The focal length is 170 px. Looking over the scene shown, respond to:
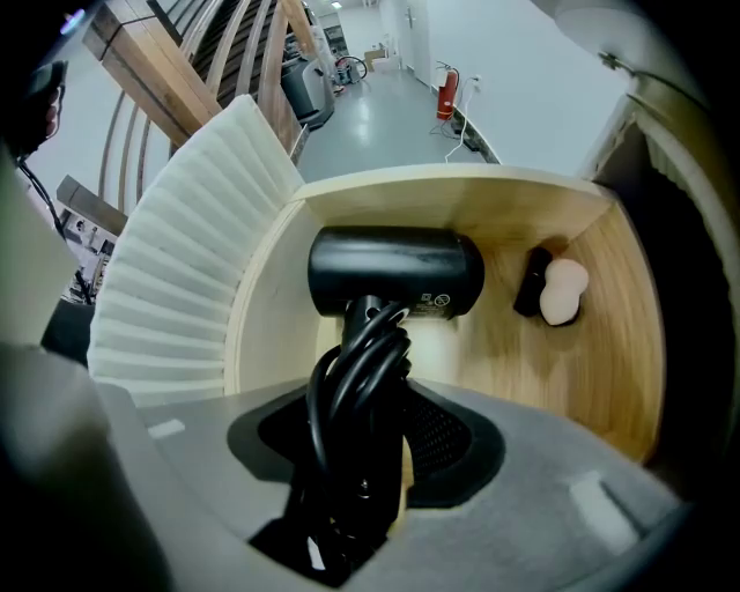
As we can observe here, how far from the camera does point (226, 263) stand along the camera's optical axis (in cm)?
9.4

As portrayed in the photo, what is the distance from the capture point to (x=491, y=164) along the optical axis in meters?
0.08

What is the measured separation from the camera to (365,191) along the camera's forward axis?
0.10 meters

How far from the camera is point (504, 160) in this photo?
2.119 feet

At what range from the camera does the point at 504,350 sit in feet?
0.43

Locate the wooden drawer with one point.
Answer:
[584,365]

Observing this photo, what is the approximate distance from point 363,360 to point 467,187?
0.12 metres

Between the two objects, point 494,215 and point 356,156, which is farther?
point 356,156

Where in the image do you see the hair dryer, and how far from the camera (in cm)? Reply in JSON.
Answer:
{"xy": [392, 273], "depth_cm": 11.1}

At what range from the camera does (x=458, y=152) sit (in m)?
0.88

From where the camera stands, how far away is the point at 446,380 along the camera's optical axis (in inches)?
5.37

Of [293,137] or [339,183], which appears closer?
[339,183]

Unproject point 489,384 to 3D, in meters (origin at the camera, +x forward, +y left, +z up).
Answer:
(0.127, -0.111, -0.082)

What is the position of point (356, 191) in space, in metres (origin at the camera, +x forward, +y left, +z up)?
(0.103, 0.006, 0.066)

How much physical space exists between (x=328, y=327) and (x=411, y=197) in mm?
138

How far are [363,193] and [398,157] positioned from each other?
1186mm

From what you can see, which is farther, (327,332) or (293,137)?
(293,137)

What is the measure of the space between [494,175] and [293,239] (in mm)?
143

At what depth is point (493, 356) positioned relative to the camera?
13.4 centimetres
